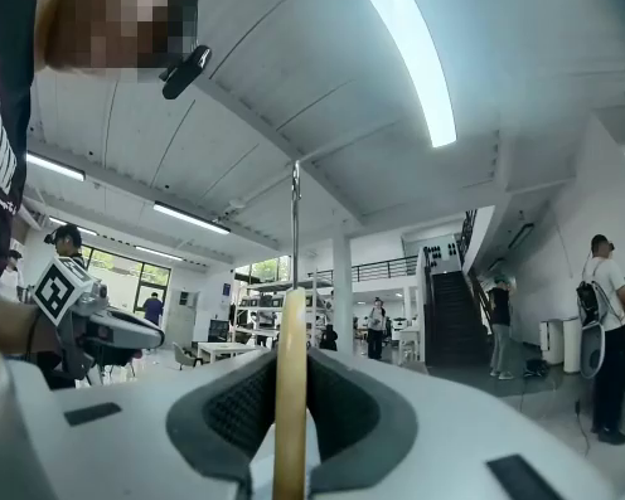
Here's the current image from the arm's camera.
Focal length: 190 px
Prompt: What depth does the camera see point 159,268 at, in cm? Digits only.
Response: 476.2

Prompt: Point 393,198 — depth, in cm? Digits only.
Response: 254.5

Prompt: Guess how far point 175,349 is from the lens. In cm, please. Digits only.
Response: 203.7

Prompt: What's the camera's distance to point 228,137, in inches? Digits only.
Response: 63.5

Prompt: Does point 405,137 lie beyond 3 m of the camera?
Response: No

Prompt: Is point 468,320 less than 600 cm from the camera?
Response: Yes

